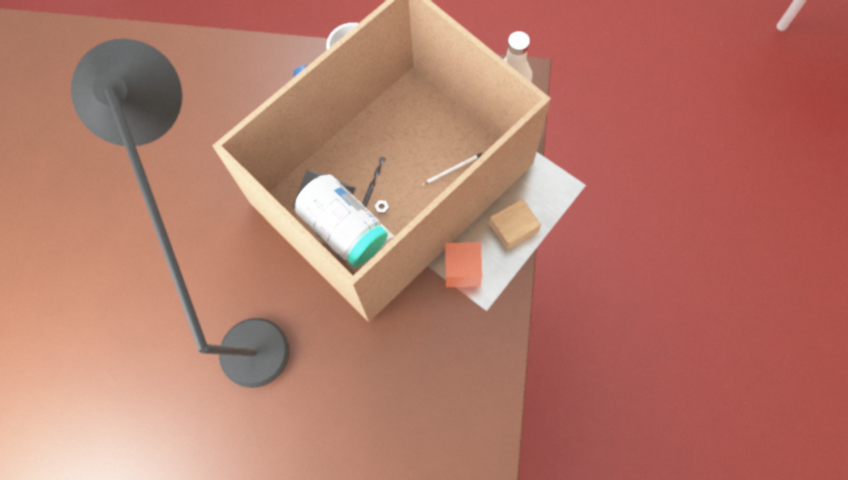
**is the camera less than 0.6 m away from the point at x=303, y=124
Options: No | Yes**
No

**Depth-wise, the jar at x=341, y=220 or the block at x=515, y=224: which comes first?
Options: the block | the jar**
the jar

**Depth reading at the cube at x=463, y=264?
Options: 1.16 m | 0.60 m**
1.16 m

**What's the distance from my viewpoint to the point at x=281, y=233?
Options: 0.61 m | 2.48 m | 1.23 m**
1.23 m

